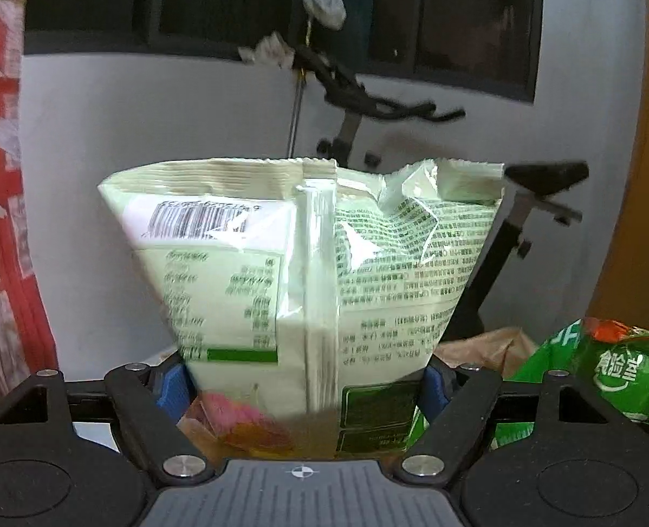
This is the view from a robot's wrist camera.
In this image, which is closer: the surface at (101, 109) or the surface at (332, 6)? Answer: The surface at (101, 109).
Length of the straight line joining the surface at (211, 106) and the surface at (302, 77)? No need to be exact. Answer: 0.5 m.
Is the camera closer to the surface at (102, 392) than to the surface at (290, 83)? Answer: Yes.
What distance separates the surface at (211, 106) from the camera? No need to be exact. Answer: 1.2 m.
